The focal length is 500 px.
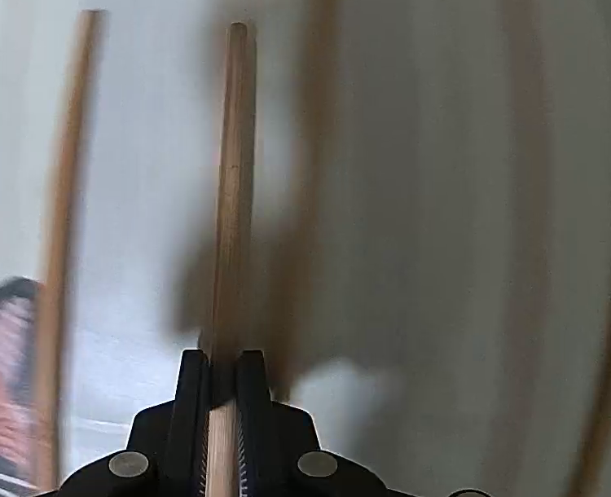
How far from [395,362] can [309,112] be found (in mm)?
74

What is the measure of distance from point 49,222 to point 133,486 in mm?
95

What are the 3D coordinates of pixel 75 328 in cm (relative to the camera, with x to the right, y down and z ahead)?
(-6.7, 2.4, 13.6)

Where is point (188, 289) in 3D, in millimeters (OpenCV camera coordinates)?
(-32, 12, 136)

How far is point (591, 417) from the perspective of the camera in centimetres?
14.5

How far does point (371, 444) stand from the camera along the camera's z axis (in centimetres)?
14.2

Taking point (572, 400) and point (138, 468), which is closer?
point (138, 468)

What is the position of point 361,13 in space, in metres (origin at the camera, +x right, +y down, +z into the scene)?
(0.018, -0.067, 0.133)

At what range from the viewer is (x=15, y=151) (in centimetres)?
13.2

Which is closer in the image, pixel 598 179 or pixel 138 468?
pixel 138 468

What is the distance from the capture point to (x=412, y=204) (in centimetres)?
13.7

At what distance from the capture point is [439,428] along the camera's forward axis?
0.468 ft

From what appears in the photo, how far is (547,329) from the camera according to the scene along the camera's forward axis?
0.465ft

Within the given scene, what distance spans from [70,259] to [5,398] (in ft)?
0.178

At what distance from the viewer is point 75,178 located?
13.3 centimetres

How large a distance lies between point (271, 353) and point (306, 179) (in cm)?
4.9

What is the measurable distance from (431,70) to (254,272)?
3.02 inches

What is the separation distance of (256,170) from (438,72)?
0.198 feet

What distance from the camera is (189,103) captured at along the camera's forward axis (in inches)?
5.23

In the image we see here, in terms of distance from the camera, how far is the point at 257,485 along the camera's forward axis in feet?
0.230
